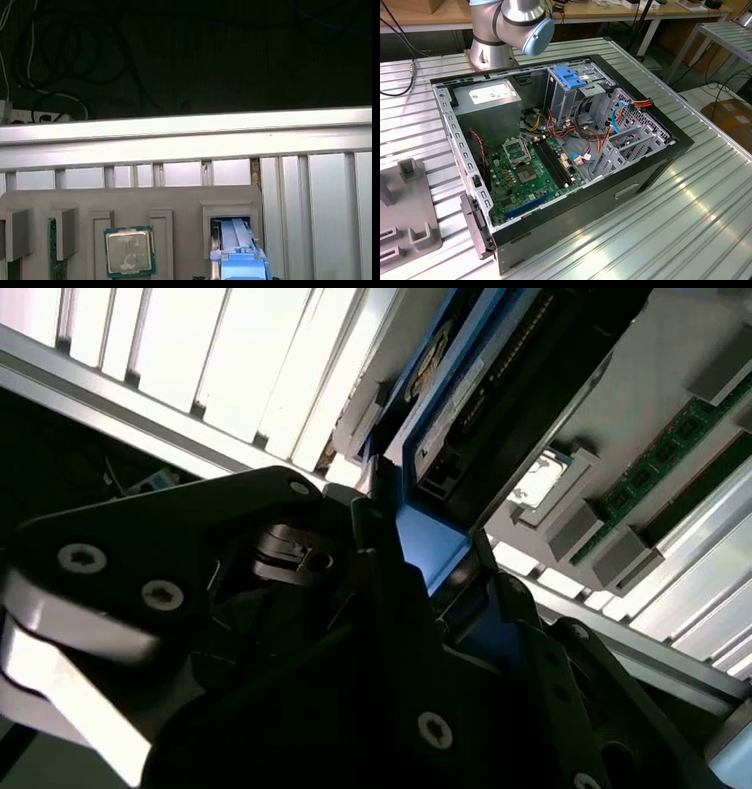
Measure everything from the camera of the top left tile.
Input: How far is pixel (246, 18) beyond the grey fixture tray at (178, 199) as seen from the camera? Answer in a sentence.
Output: The gap is 85.0 centimeters.
Input: What depth would a depth sensor at the camera report for the processor chip at (127, 250)? Tell me briefly.
Output: 26.1 centimeters.
Input: Pixel (340, 214) is it farther from camera than pixel (119, 83)? Write 1 for yes and 0 for no.
Output: 0
Input: Note to self: check how much farther pixel (339, 97) is from the camera than pixel (90, 232). Tell me briefly.
Output: Approximately 82.6 centimeters.
Input: Guess how far pixel (39, 65) is from the lens. Tell me briefly.
Output: 117.3 centimeters.
